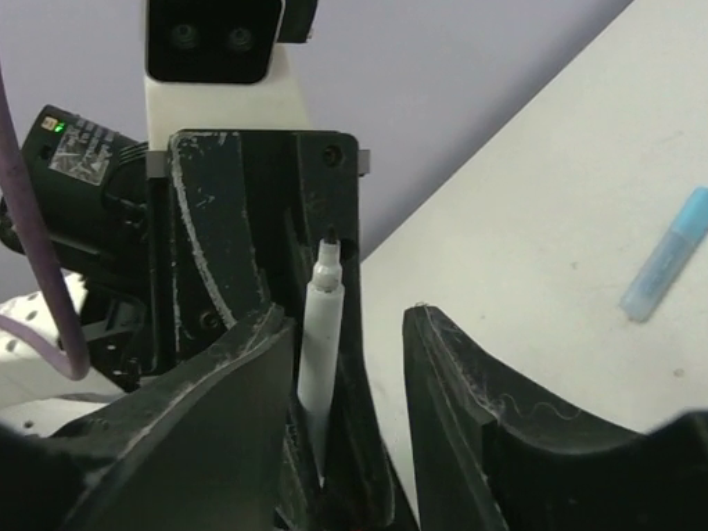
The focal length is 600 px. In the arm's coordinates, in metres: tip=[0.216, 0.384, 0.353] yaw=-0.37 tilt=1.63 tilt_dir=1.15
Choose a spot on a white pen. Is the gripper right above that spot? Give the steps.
White pen: at (324, 290)
Going straight down, the gripper lands at: (346, 314)
Error right in the picture ≈ -0.001 m
Error up in the picture ≈ 0.004 m
Picture right, in the arm's axes = (cos(yaw), sin(yaw)) = (cos(-0.37), sin(-0.37)) = (0.932, -0.362)
Picture up, in the arm's axes = (-sin(yaw), cos(yaw)) = (0.362, 0.932)
Move = error right * picture right + error up * picture up = -0.001 * (0.932, -0.362) + 0.004 * (0.362, 0.932) = (0.001, 0.004) m
New position = tip + move = (0.216, 0.384) + (0.001, 0.004) = (0.217, 0.388) m
Distance to move = sqrt(0.001^2 + 0.004^2) = 0.004 m
Lined up (within 0.02 m)? 0.004 < 0.02, so yes
